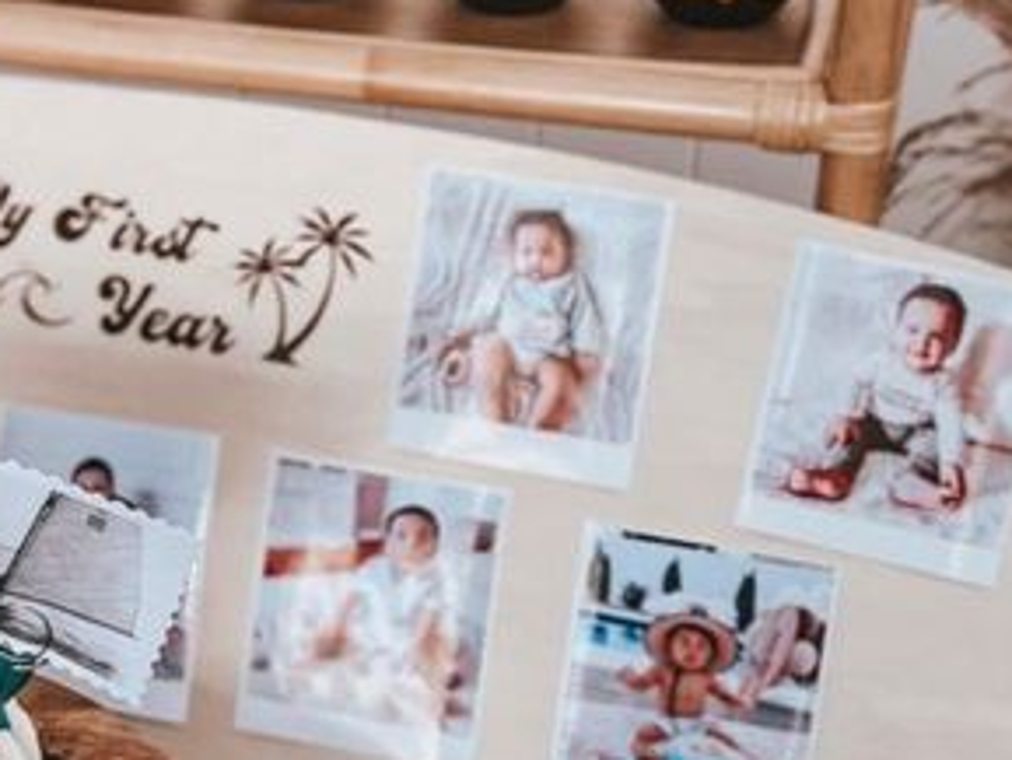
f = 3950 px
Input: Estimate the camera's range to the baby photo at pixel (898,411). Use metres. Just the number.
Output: 1.446
